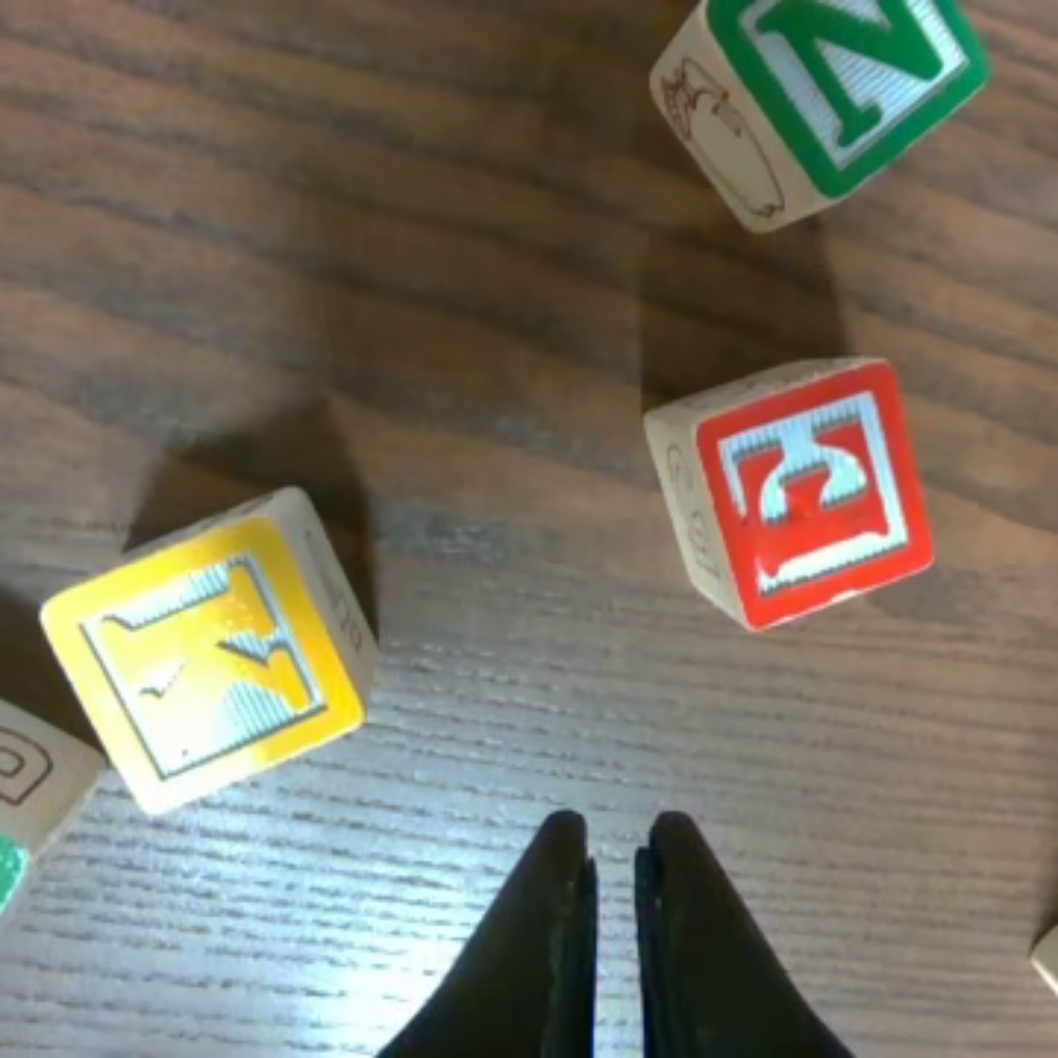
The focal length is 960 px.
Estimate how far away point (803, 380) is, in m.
0.126
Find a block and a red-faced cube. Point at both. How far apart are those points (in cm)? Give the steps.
Block: pixel (213, 642), depth ≈ 11.7 cm
Red-faced cube: pixel (783, 451), depth ≈ 12.6 cm
Gap in the image plane ≈ 7.5 cm
Depth gap = 12.6 - 11.7 = 0.9 cm
Distance = √(gap in the image plane² + depth gap²) = √(7.5² + 0.9²) = 7.6 cm
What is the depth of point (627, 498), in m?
0.154
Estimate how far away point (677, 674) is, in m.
0.161
